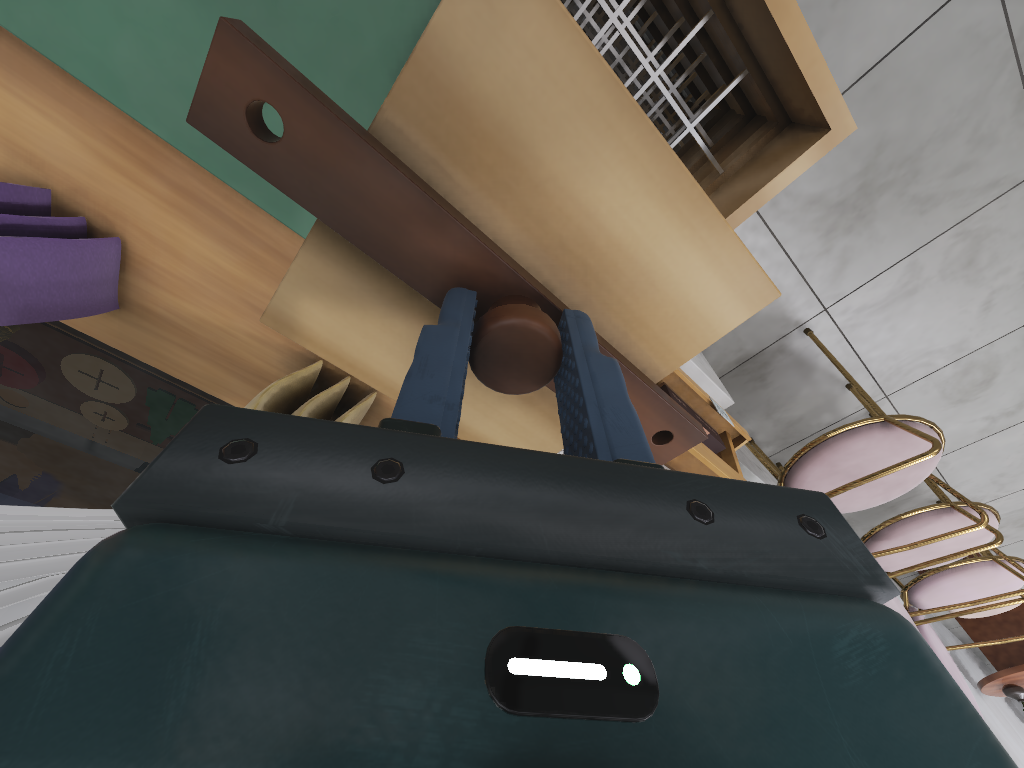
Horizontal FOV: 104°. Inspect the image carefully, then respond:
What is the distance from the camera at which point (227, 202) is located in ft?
1.275

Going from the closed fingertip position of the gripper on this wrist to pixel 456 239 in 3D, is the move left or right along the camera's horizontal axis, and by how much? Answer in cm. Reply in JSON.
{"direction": "left", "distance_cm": 2.0}

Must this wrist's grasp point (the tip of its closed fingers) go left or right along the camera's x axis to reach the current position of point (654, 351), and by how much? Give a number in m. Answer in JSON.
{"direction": "right", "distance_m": 0.061}

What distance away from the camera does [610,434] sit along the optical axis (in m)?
0.095

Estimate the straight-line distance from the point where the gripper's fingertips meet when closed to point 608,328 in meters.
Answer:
0.042

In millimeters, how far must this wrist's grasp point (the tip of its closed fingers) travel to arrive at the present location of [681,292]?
67

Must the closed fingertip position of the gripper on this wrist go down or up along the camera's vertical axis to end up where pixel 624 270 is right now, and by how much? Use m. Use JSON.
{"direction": "up", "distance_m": 0.020}

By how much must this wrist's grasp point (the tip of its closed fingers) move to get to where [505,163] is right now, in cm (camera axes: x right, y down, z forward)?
(-0.3, -4.8, -2.2)

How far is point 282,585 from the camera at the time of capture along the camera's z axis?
0.044m

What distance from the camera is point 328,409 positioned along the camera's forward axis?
0.516 meters

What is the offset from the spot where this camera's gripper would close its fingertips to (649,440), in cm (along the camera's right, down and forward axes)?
(6.5, 5.1, 4.3)

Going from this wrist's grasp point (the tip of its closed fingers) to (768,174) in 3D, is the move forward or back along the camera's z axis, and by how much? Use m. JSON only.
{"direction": "forward", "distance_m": 0.044}

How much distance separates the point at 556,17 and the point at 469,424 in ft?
0.508

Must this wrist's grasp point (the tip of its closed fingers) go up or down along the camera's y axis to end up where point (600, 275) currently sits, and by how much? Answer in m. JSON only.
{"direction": "up", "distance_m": 0.018}

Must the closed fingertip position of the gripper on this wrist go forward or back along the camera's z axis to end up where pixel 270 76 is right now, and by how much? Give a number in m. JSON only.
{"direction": "back", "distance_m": 0.044}

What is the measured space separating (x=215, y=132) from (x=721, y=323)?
0.185m

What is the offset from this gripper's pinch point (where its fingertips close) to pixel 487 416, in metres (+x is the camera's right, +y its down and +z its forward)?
(-0.013, 0.039, 0.047)

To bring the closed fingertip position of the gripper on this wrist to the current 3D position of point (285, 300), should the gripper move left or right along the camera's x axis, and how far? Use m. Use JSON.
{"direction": "left", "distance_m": 0.091}

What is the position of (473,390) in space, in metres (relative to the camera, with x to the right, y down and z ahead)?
(-0.018, 0.003, 0.187)

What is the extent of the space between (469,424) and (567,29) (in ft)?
0.503
